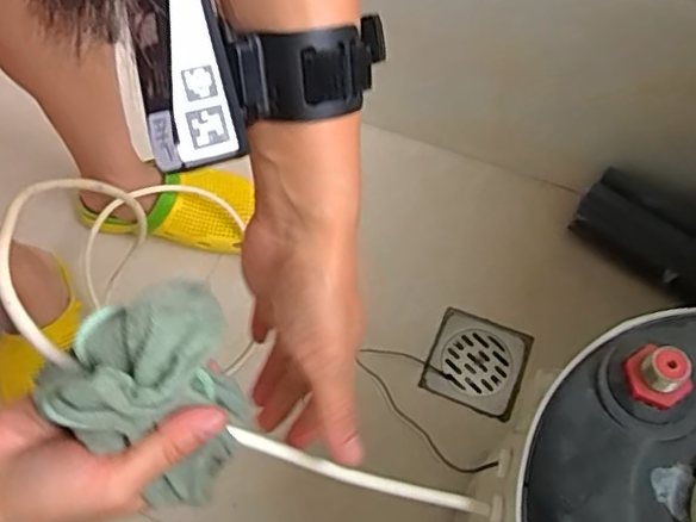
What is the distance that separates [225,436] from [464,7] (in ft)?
1.645

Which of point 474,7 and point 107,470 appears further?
point 474,7

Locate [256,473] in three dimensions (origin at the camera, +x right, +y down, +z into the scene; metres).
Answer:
(-0.093, 0.217, 0.699)

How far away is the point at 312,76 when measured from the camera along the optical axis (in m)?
0.268

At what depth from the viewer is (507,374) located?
2.461 feet

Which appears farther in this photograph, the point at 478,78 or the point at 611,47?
the point at 478,78

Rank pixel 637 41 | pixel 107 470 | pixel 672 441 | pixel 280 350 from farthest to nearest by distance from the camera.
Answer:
1. pixel 637 41
2. pixel 280 350
3. pixel 672 441
4. pixel 107 470

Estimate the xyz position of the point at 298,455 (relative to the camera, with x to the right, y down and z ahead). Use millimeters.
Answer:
(-25, 99, 347)

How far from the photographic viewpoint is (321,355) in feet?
0.990

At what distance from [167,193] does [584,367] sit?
1.776 feet

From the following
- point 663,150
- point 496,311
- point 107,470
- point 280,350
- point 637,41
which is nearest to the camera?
point 107,470

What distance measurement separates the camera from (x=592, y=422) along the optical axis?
35.9 cm

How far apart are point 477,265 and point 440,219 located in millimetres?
76

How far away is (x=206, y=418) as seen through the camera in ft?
1.014

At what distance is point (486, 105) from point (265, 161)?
519mm

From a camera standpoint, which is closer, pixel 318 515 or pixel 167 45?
pixel 167 45

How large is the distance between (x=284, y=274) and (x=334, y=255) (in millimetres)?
25

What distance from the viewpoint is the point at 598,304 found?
2.551ft

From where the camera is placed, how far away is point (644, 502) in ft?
1.117

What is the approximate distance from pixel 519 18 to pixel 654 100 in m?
0.160

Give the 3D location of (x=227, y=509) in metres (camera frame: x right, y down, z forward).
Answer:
(-0.121, 0.249, 0.686)

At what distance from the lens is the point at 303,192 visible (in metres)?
0.292

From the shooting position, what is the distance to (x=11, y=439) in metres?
0.304
